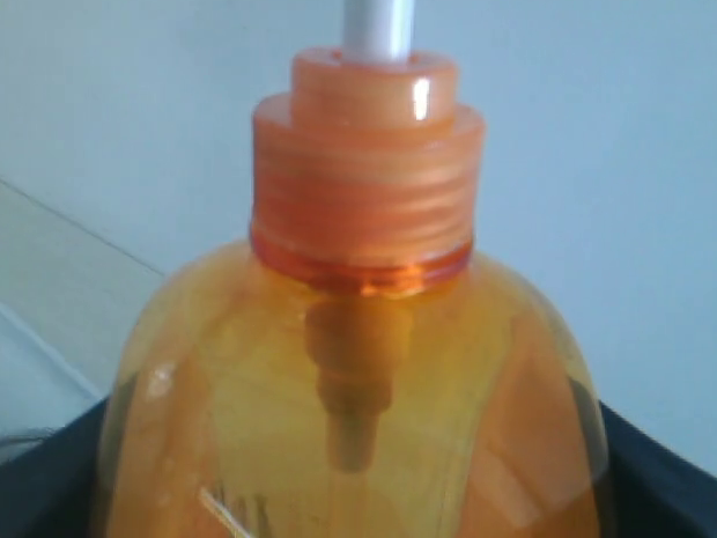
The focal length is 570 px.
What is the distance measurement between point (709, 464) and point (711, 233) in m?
0.186

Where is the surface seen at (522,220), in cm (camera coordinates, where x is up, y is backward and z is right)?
(3.5, -40.3, 11.6)

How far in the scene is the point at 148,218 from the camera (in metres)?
0.564

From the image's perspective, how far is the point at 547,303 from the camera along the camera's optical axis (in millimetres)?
423

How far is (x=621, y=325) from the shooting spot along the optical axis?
0.409 m

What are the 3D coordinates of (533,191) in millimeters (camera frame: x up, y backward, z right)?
(53, -390, 120)

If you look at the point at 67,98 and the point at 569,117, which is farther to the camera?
the point at 67,98

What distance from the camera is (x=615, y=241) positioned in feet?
1.256

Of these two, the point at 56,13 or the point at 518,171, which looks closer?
the point at 518,171

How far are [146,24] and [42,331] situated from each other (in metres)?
0.275

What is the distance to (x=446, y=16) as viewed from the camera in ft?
1.178

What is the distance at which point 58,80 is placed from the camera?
532 mm

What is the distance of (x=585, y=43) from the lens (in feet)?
1.099

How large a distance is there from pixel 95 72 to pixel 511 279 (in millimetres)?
404

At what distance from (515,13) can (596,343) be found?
238mm

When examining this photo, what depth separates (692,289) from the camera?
14.85 inches

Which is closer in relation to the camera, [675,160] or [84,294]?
[675,160]

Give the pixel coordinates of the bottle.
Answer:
(361, 373)
